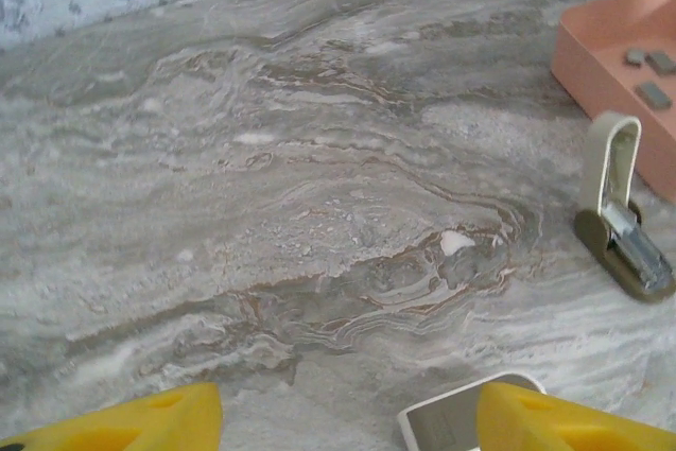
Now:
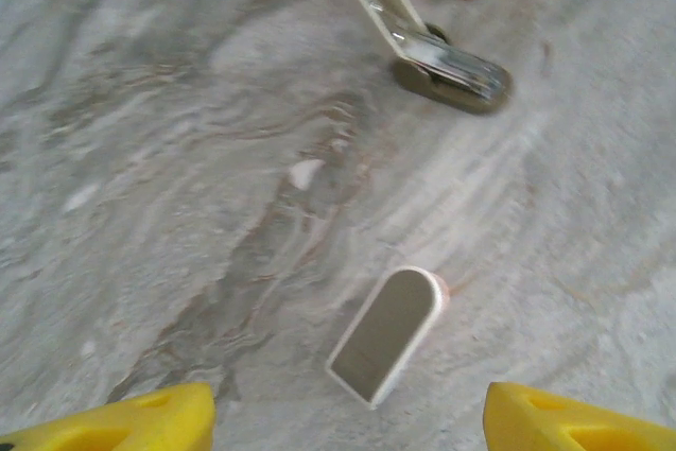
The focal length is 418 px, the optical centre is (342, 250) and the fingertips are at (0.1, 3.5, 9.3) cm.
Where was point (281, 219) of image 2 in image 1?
[414, 265]
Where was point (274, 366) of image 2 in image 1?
[339, 378]
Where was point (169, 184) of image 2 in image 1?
[334, 176]
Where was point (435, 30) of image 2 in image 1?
[635, 208]
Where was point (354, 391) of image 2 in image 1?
[418, 450]
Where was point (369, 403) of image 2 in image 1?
out of view
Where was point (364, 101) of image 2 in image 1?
[535, 221]
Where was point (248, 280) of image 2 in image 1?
[357, 294]
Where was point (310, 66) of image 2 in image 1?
[503, 165]
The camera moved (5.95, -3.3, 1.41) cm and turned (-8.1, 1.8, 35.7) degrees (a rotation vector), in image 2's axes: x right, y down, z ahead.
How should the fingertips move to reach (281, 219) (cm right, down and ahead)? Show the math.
In image 1: (414, 265)
Lens distortion: small
Without the rotation = (414, 265) rotated by (8.1, -1.8, -35.7) degrees = (379, 168)
Shift in x = 379 - 281 = 98 px
Pixels from centre = 379 - 342 = 37 px
Depth = (focal length * move right - pixels from centre * move ahead) / shift = (418 * 5.95 - 37 * 1.41) / 98 = (2487.1 - 52.17) / 98 = 2434.93 / 98 = 24.8 cm
Right of the camera = (x - centre x) * depth / focal length = (281 - 342) * 24.8 / 418 = -3.6 cm
Down from the camera = (y - centre y) * depth / focal length = (219 - 250) * 24.8 / 418 = -1.8 cm
Offset = (right, down, depth) - fingertips = (-3.6, -1.8, 24.8) - (0.1, 3.5, 9.3) = (-3.7, -5.3, 15.5) cm
Is that point where the fingertips would close? no
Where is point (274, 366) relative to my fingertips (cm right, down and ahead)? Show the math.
In image 1: (339, 378)
Lens distortion: small
Without the rotation = (339, 378) rotated by (8.1, -1.8, -35.7) degrees = (382, 302)
Shift in x = 382 - 274 = 108 px
Pixels from centre = 382 - 342 = 40 px
Depth = (focal length * move right - pixels from centre * move ahead) / shift = (418 * 5.95 - 40 * 1.41) / 108 = (2487.1 - 56.4) / 108 = 2430.7 / 108 = 22.5 cm
Right of the camera = (x - centre x) * depth / focal length = (274 - 342) * 22.5 / 418 = -3.7 cm
Down from the camera = (y - centre y) * depth / focal length = (366 - 250) * 22.5 / 418 = 6.2 cm
Offset = (right, down, depth) - fingertips = (-3.7, 6.2, 22.5) - (0.1, 3.5, 9.3) = (-3.8, 2.7, 13.2) cm
Is that point where the fingertips would close? no
